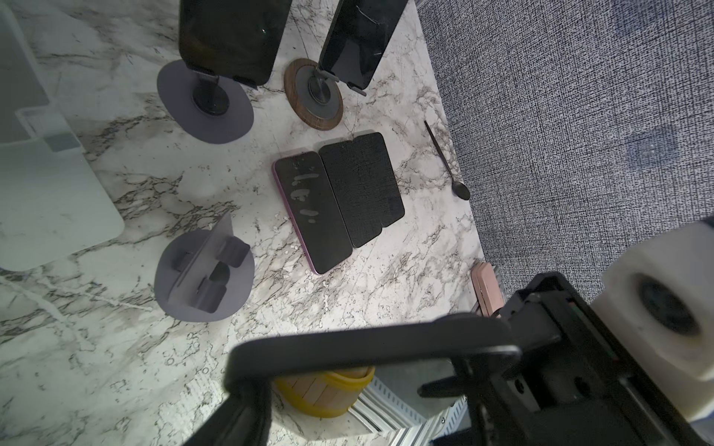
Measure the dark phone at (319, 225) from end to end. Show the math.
Actual size ≈ 14.4 cm
Endpoints: (293, 156), (334, 265)
Apparent size = √((334 − 293)² + (265 − 156)²) = 116 px
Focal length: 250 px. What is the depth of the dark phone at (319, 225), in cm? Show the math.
Distance from the camera = focal length × actual size ÷ apparent size = 250 × 14.4 ÷ 116 = 31.0 cm
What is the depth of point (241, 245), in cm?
21.7
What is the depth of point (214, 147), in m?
0.263
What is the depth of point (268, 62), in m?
0.228
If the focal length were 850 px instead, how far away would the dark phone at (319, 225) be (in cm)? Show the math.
Distance from the camera = focal length × actual size ÷ apparent size = 850 × 14.4 ÷ 116 = 105.5 cm
